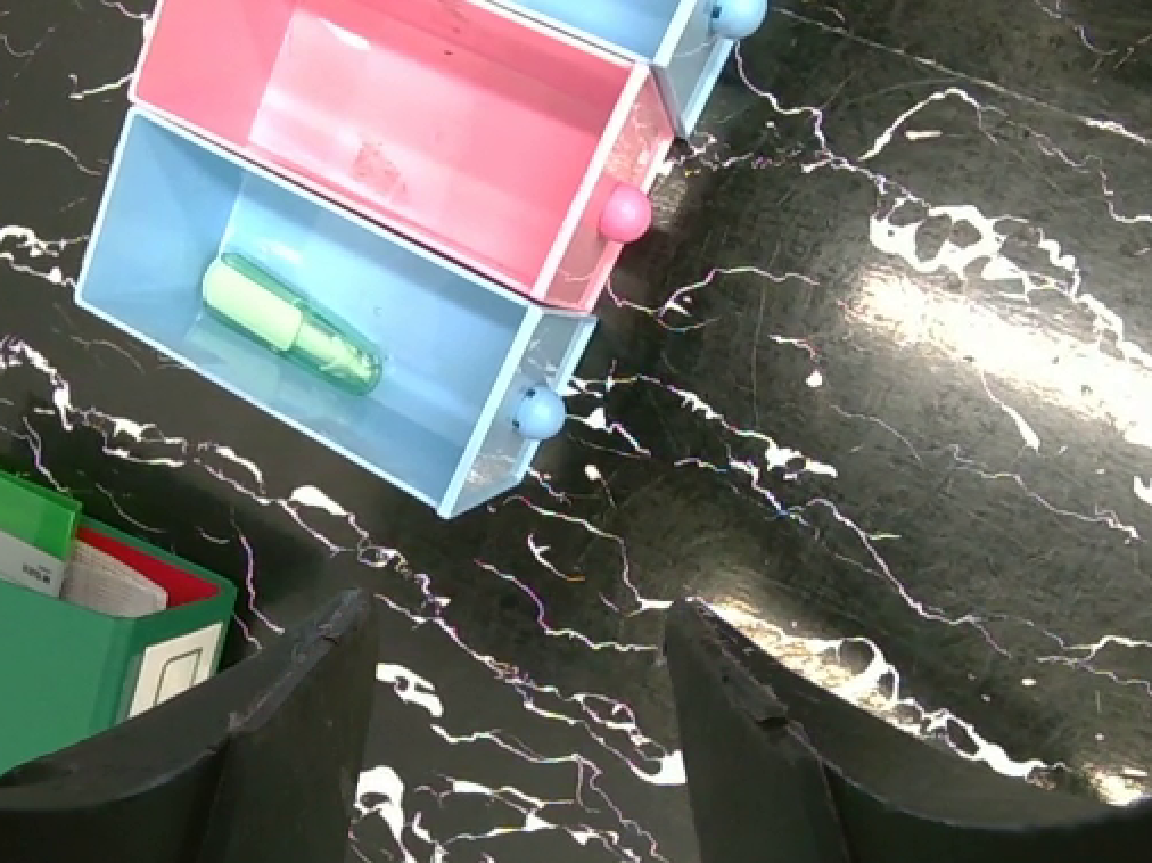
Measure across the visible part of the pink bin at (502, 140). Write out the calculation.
Actual size ≈ 18.1 cm
Endpoints: (163, 0), (649, 207)
Apparent size = √((649 − 163)² + (207 − 0)²) = 528 px
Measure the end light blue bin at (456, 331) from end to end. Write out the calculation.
Actual size ≈ 18.1 cm
Endpoints: (96, 223), (551, 432)
Apparent size = √((551 − 96)² + (432 − 223)²) = 501 px
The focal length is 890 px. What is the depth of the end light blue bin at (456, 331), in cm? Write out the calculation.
Distance from the camera = focal length × actual size / apparent size = 890 × 18.1 / 501 = 32.2 cm
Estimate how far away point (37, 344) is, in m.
0.416
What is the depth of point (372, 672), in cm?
14.5
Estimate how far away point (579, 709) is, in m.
0.363
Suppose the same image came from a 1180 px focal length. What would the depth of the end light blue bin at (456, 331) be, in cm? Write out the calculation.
Distance from the camera = focal length × actual size / apparent size = 1180 × 18.1 / 501 = 42.6 cm
